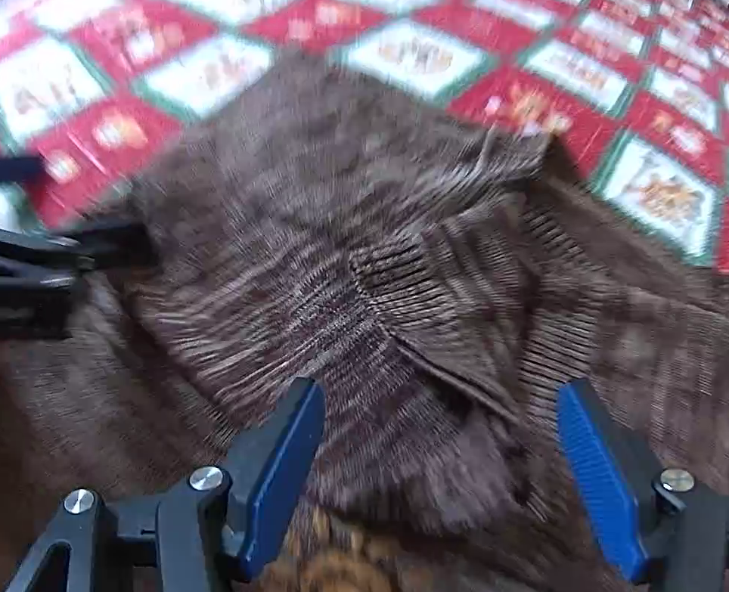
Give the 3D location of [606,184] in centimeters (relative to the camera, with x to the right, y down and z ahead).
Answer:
(13.2, -6.1, 22.5)

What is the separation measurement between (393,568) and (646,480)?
8.2 centimetres

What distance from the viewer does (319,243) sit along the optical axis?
6.79 inches

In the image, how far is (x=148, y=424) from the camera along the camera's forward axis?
13.5 cm

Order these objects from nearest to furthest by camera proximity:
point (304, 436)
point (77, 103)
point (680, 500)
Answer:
1. point (680, 500)
2. point (304, 436)
3. point (77, 103)

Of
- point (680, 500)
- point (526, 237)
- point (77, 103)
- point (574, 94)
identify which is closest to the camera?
point (680, 500)

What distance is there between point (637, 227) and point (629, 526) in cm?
19.3

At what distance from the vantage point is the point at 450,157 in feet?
0.648

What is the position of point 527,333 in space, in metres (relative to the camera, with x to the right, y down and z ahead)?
(0.059, 0.014, 0.162)

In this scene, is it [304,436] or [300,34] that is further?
[300,34]

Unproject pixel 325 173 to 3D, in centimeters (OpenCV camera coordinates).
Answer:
(-1.7, -5.1, 19.1)

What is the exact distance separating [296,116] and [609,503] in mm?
194

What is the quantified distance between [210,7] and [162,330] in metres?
0.302

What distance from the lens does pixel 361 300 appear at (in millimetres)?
159

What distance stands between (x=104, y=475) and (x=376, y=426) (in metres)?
0.091

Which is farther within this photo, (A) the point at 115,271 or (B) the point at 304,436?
(A) the point at 115,271

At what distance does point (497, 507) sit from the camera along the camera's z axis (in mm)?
121

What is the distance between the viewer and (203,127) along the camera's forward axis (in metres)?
0.199

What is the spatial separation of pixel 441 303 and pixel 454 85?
168mm

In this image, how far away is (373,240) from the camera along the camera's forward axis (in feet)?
0.575

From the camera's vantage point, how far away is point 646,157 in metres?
0.244

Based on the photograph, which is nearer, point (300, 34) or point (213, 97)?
point (213, 97)

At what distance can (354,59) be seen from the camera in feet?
0.867
